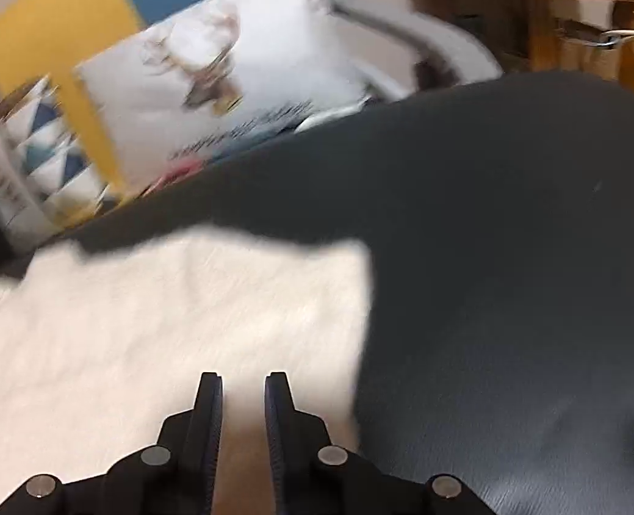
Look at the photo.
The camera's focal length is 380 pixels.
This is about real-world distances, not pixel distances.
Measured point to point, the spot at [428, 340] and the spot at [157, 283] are 16.1 cm apart.
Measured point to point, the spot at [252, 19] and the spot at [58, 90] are 45.8 cm apart.
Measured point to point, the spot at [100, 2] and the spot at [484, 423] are 91.7 cm apart.
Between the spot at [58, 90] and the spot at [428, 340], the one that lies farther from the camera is the spot at [58, 90].
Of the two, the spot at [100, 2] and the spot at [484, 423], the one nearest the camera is the spot at [484, 423].
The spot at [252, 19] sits 58.8 cm from the camera.
